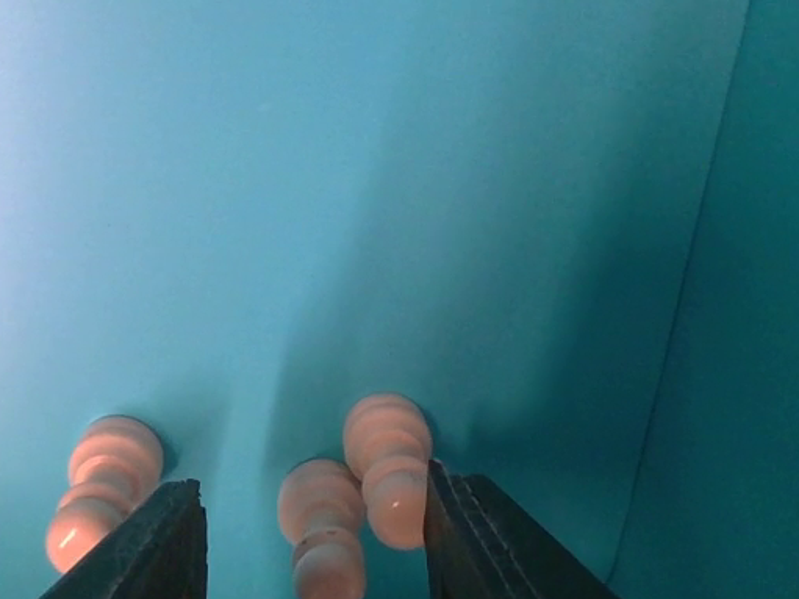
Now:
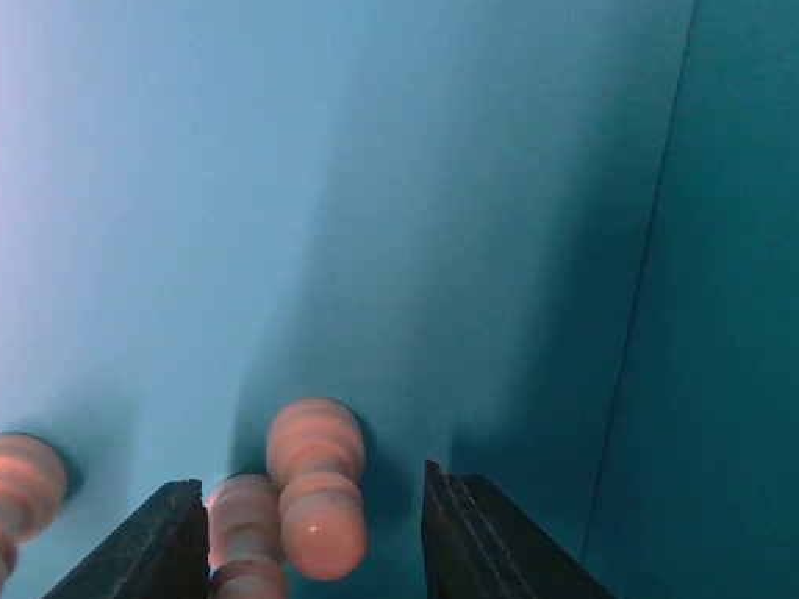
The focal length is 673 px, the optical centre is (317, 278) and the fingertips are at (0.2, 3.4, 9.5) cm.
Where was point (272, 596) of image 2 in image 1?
[351, 562]
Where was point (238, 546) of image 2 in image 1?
[317, 520]
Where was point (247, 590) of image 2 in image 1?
[329, 556]
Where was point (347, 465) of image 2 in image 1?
[414, 451]
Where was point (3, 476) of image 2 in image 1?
[114, 452]
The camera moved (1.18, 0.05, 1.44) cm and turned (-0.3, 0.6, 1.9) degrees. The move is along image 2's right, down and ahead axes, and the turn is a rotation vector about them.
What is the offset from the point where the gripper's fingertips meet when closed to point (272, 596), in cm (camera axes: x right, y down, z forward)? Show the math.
In image 1: (351, 562)
Lens distortion: small
With the camera's turn undone = (351, 562) rotated by (0.3, -0.6, -1.9) degrees = (353, 557)
Disparity in x = 353 − 272 = 81 px
Pixels from centre = 353 − 317 = 36 px
Depth = (focal length × move right − pixels from centre × move ahead) / disparity = (673 × 1.18 − 36 × 1.44) / 81 = (794.14 − 51.84) / 81 = 742.3 / 81 = 9.2 cm
Right of the camera = (x − centre x) × depth / focal length = (272 − 317) × 9.2 / 673 = -0.6 cm
Down from the camera = (y − centre y) × depth / focal length = (596 − 278) × 9.2 / 673 = 4.3 cm
Offset = (right, down, depth) − fingertips = (-0.6, 4.3, 9.2) − (0.2, 3.4, 9.5) = (-0.8, 0.9, -0.3) cm
Between the fingers? yes
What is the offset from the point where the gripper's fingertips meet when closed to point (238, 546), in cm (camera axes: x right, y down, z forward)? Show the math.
In image 1: (317, 520)
Lens distortion: small
With the camera's turn undone = (317, 520) rotated by (0.3, -0.6, -1.9) degrees = (318, 516)
Disparity in x = 318 − 238 = 80 px
Pixels from centre = 318 − 317 = 1 px
Depth = (focal length × move right − pixels from centre × move ahead) / disparity = (673 × 1.18 − 1 × 1.44) / 80 = (794.14 − 1.44) / 80 = 792.7 / 80 = 9.9 cm
Right of the camera = (x − centre x) × depth / focal length = (238 − 317) × 9.9 / 673 = -1.2 cm
Down from the camera = (y − centre y) × depth / focal length = (546 − 278) × 9.9 / 673 = 3.9 cm
Offset = (right, down, depth) − fingertips = (-1.2, 3.9, 9.9) − (0.2, 3.4, 9.5) = (-1.4, 0.5, 0.4) cm
Between the fingers? yes
